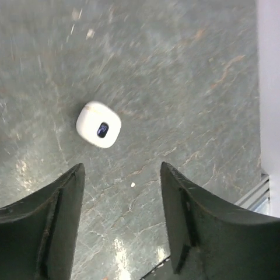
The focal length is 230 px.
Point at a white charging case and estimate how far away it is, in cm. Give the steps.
Position in the image: (99, 124)
Opposite edges: (79, 114), (118, 134)
Span in the image = √((118 - 79)² + (134 - 114)²) = 44 px
Actual span ≈ 5.2 cm
Depth = focal length · actual span / span in the image = 230 · 5.2 / 44 = 27.2 cm
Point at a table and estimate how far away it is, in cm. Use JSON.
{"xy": [198, 70], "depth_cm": 40.9}
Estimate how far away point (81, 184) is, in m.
0.141
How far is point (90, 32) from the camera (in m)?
0.266
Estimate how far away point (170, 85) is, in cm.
36.4
